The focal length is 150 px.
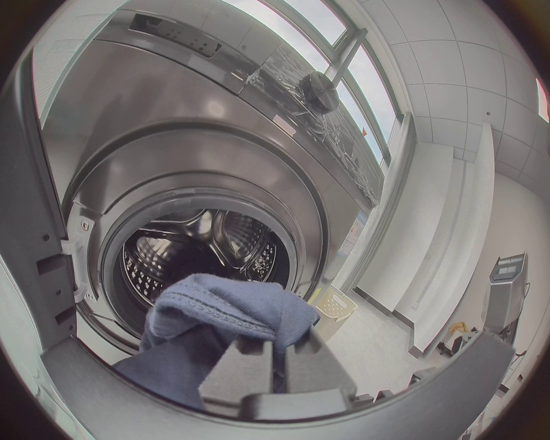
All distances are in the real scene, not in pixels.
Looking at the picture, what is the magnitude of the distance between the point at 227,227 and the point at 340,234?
34.4 centimetres

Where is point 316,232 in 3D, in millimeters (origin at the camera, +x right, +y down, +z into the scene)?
(75, 23, 259)

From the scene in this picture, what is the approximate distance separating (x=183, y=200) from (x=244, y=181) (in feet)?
0.24

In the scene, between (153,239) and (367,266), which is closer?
(153,239)

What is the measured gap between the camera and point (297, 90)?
0.14m

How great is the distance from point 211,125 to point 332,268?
1.156 feet

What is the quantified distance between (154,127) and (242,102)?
0.09 metres

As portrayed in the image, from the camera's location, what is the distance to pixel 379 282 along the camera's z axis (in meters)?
1.77

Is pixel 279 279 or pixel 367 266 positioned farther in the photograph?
pixel 367 266

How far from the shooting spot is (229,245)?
0.50 metres

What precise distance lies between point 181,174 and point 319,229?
0.23 meters

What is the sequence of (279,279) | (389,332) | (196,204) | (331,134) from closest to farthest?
(196,204) < (331,134) < (279,279) < (389,332)

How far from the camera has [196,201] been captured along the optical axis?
0.481 feet

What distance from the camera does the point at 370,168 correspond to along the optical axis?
0.27 meters

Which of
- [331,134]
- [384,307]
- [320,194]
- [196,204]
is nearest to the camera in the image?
[196,204]

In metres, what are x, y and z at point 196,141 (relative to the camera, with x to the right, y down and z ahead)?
(-0.079, -0.078, 0.129)

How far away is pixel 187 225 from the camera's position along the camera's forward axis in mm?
409

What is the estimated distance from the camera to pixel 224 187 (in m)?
0.16

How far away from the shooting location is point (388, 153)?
1725mm

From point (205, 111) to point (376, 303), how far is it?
2576 mm

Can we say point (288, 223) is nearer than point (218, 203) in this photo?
No

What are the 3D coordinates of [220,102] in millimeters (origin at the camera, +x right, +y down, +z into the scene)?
(-54, -116, 119)

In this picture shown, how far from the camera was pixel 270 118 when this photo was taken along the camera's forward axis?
5.80 inches
